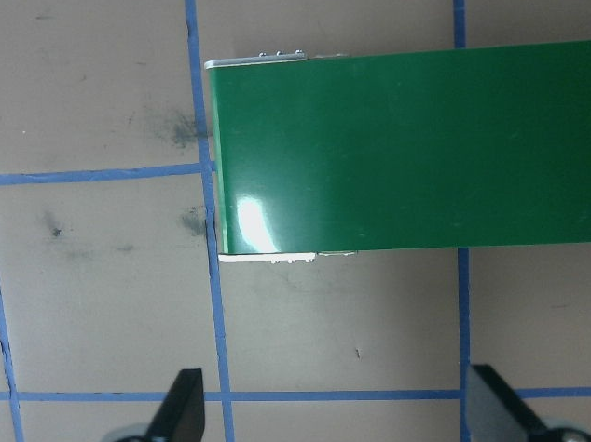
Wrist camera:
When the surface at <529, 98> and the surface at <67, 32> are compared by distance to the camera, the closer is the surface at <529, 98>.
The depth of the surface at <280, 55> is 33.2 centimetres.
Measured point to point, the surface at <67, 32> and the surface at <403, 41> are 32.0 centimetres apart.
